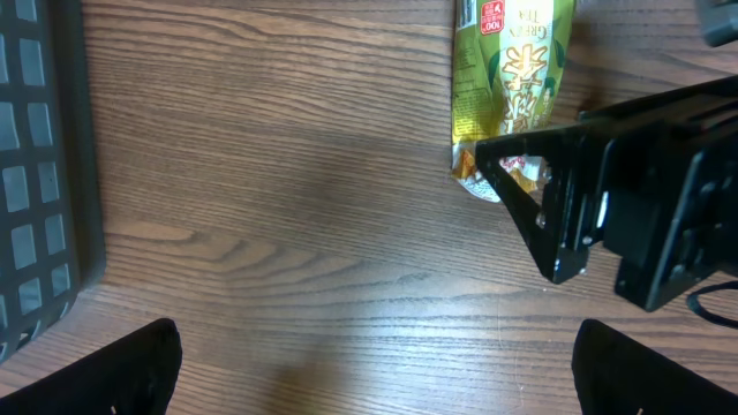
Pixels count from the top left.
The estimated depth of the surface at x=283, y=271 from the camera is 294 millimetres.
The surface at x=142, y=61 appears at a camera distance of 270 millimetres.
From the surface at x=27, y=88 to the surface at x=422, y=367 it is 331 millimetres.
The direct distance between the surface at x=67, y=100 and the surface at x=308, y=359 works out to 264 millimetres.
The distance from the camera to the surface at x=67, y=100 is 263 millimetres.
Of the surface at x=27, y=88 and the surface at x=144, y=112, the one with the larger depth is the surface at x=144, y=112.
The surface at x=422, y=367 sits 297 millimetres from the camera.
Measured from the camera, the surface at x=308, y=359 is 311 millimetres away.
